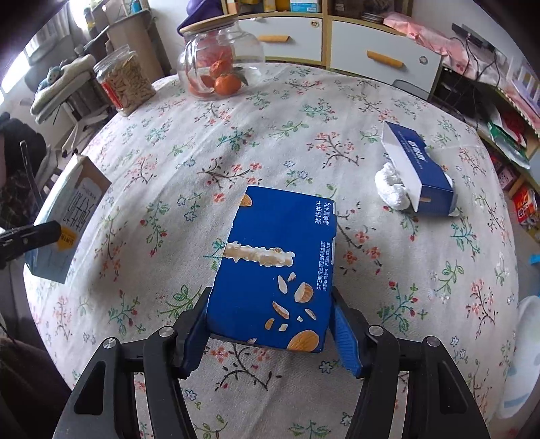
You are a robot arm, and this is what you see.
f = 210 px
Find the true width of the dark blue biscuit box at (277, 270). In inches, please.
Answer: 2.2 in
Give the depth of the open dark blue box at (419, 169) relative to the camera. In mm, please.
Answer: 134 mm
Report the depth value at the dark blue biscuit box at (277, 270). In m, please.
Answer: 0.101 m
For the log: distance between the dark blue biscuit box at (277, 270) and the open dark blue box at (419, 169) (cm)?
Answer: 14.4 cm
